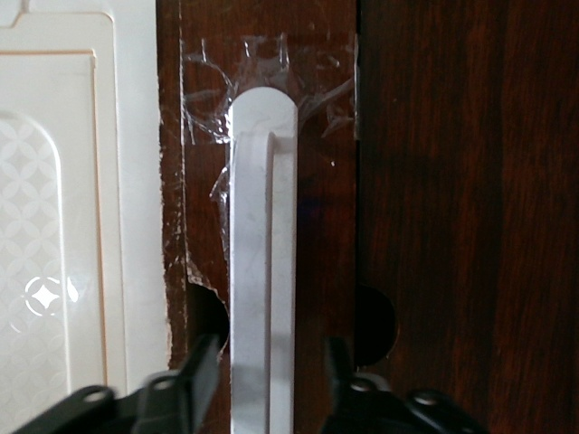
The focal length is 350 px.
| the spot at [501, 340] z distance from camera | 0.177 m. |
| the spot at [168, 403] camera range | 0.099 m. |
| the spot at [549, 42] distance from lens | 0.161 m. |
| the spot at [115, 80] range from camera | 0.186 m. |
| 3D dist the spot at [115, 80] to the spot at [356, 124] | 0.130 m. |
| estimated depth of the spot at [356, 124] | 0.161 m. |
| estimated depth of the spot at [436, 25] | 0.163 m. |
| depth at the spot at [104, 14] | 0.184 m. |
